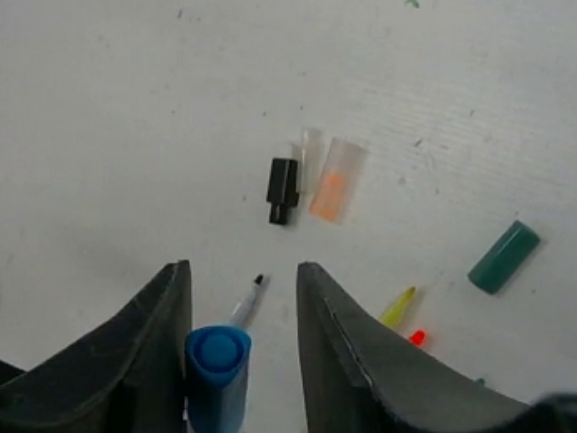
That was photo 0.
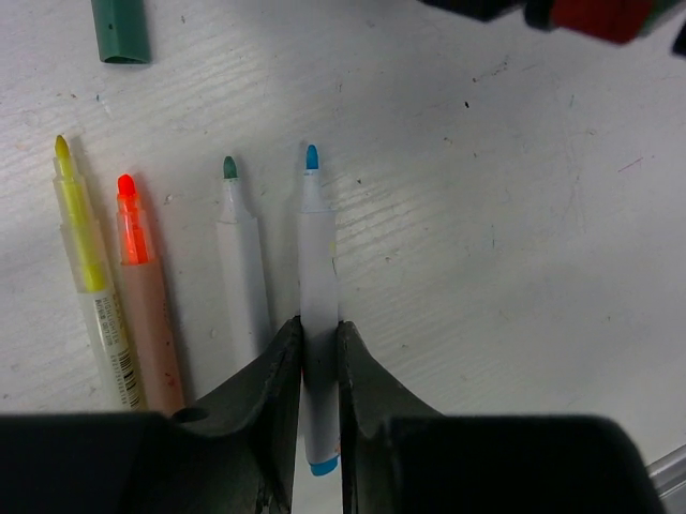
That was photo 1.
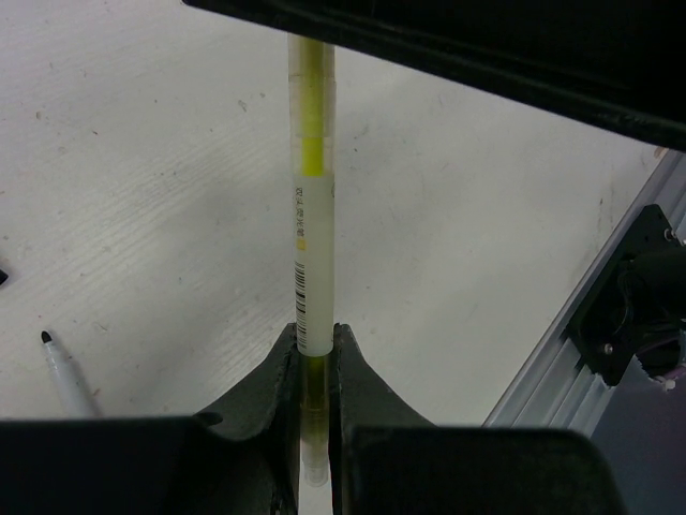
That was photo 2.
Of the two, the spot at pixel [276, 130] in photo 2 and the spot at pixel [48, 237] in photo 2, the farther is the spot at pixel [276, 130] in photo 2.
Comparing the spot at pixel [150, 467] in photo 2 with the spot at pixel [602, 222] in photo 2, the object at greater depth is the spot at pixel [602, 222] in photo 2.
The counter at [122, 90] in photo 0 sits 42.4 cm from the camera.
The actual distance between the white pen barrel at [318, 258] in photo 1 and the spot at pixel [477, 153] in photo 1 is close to 7.2 cm.
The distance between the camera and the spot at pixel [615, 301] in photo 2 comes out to 37.1 cm.
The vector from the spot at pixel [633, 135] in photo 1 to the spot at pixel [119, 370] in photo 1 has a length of 20.6 cm.
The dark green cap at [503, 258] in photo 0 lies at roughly 26.5 cm from the camera.
